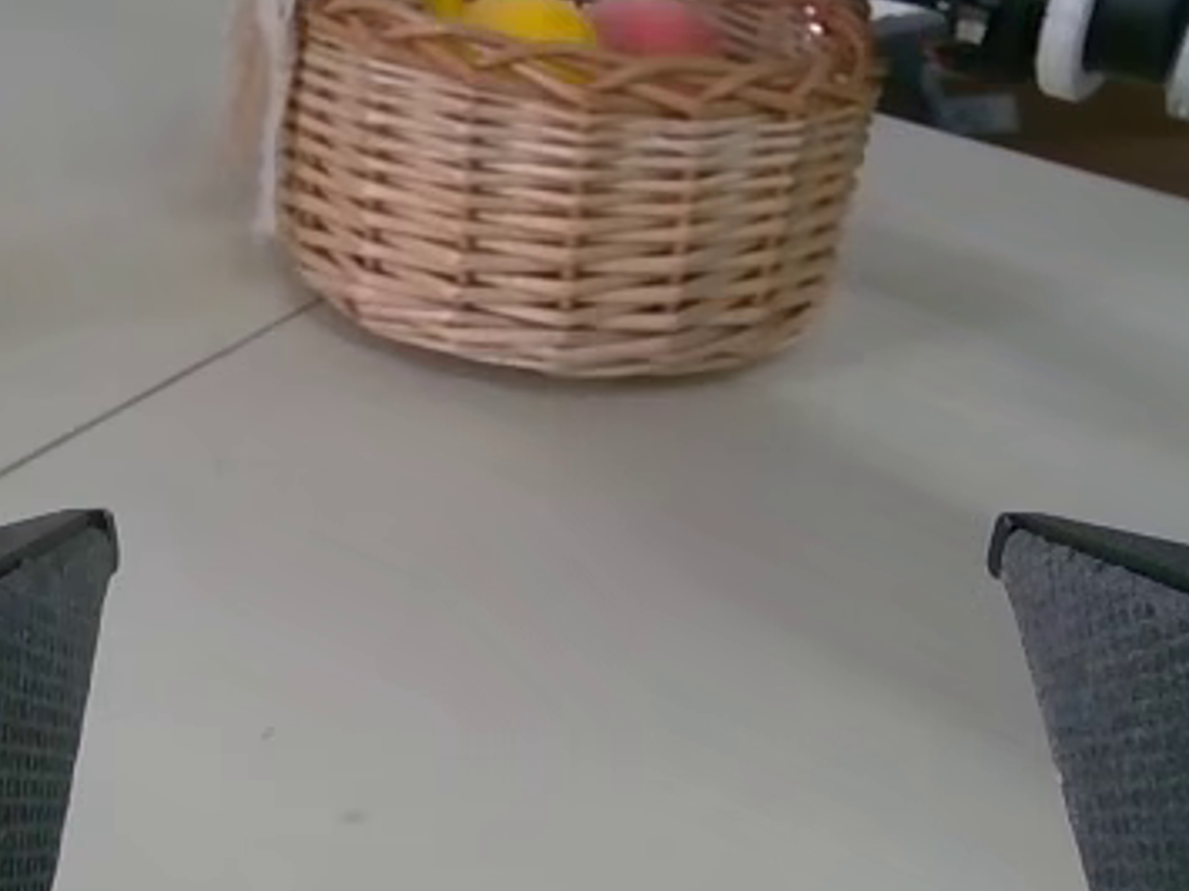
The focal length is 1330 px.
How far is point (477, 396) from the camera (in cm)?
43.2
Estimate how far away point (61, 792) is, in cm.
9.2
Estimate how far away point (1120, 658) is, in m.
0.09
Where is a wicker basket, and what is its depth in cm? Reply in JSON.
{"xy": [564, 209], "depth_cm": 38.6}
